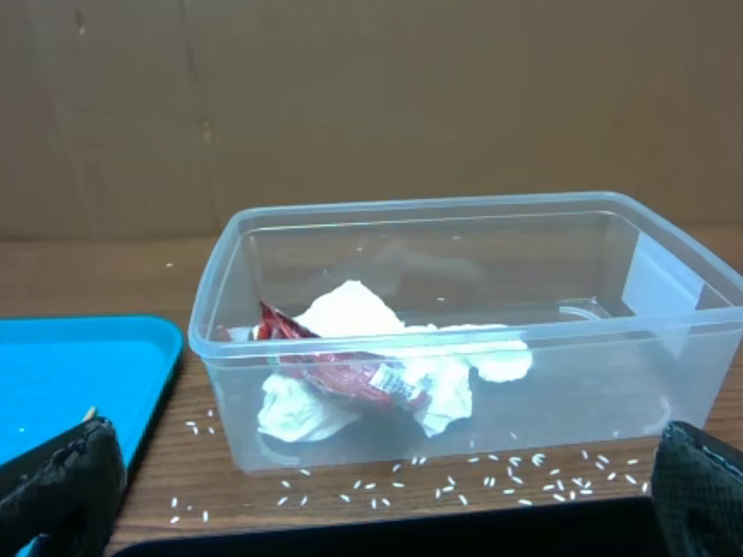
fingertip-to-red wrapper near (361, 377) distance ... 0.20 metres
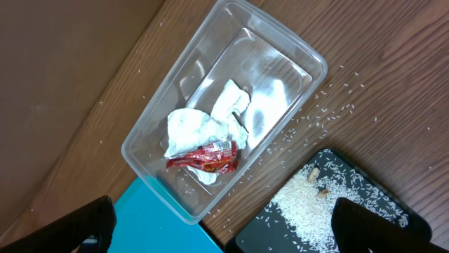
fingertip-to-red wrapper near (212, 158) distance ... 0.32 metres
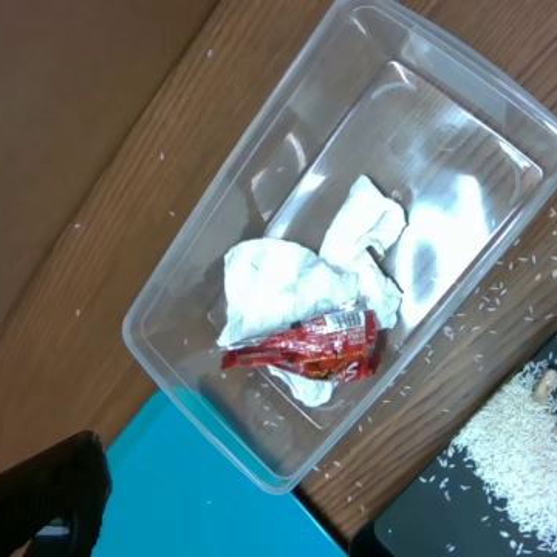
fingertip-to-red wrapper near (324, 348) distance ... 0.32 metres
